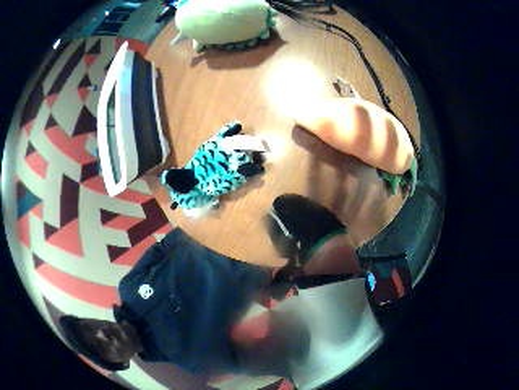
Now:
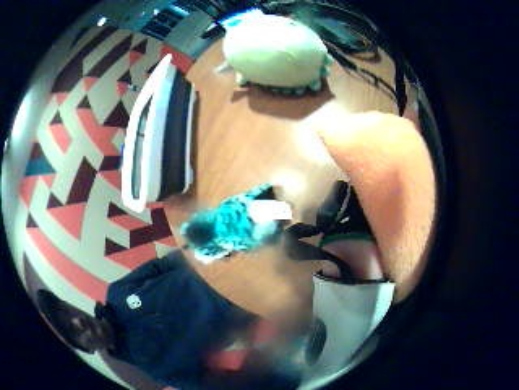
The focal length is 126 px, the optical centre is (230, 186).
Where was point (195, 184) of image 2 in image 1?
[172, 152]
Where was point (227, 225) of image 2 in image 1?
[204, 165]
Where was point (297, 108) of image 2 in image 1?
[253, 57]
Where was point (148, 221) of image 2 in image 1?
[142, 216]
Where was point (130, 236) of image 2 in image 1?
[129, 235]
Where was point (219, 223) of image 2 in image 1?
[197, 167]
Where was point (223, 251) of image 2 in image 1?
[209, 199]
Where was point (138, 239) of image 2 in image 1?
[137, 236]
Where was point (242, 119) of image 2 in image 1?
[204, 79]
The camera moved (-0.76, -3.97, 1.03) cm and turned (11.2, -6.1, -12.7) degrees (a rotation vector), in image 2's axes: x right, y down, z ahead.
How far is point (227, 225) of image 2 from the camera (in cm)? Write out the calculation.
Match in image 1: (204, 165)
Lens distortion: small
Corrected for the turn = (204, 165) rotated by (-11.2, 6.1, 12.7) degrees = (220, 186)
Disparity in y = 186 - 225 = -39 px
Pixels from centre = 186 - 186 = 0 px
Depth = (focal length · move down - pixels from centre · move ahead) / disparity = (126 · (-3.97) - 0 · 1.03) / (-39) = (-500.22 - 0) / (-39) = -500.22 / (-39) = 12.8 cm
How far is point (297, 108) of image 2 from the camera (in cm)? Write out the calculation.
Match in image 1: (253, 57)
Lens distortion: too large to triangulate
Depth ≈ 14.4 cm
